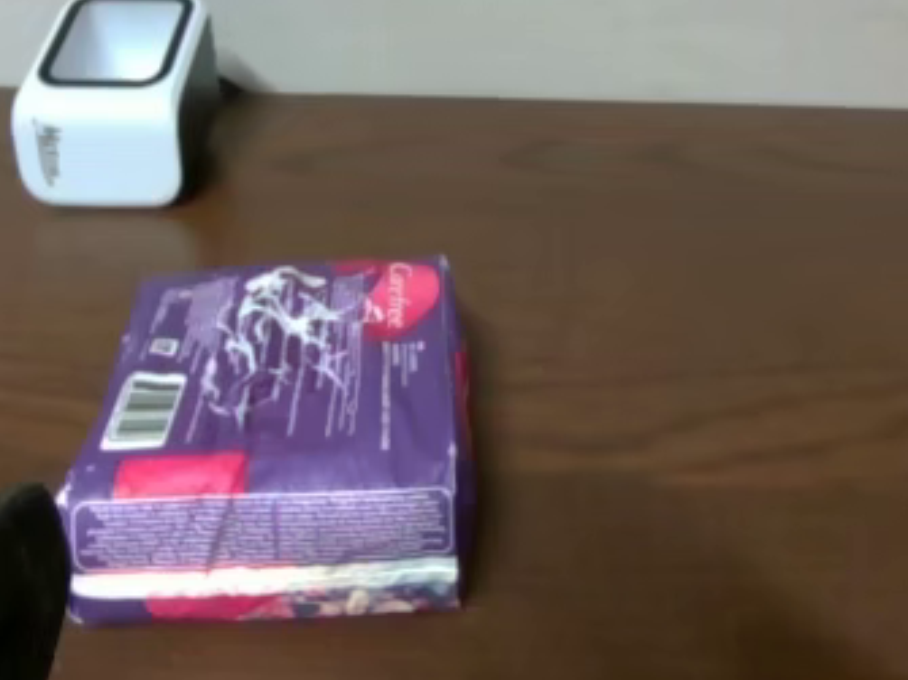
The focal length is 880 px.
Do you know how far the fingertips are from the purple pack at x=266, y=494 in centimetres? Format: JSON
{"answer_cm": 16.4}
